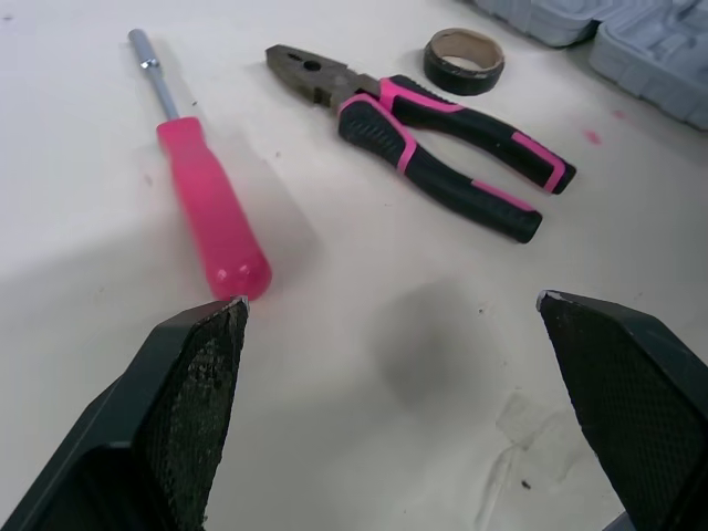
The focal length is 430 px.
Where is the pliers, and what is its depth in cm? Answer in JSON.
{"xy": [372, 107], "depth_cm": 18.4}
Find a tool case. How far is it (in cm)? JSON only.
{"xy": [649, 49], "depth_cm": 24.6}
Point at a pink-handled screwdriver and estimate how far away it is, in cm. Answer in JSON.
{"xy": [237, 268], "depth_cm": 13.3}
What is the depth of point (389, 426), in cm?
13.0
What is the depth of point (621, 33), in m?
0.25
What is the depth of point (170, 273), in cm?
14.3
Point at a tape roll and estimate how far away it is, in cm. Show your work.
Position in the image: (460, 43)
Edge pixels: (424, 52), (501, 71)
Size in the image = √((501 − 424)² + (71 − 52)²) = 79 px
Physical size ≈ 4.1 cm
Distance = focal length × physical size ÷ size in the image = 430 × 4.1 ÷ 79 = 22.3 cm
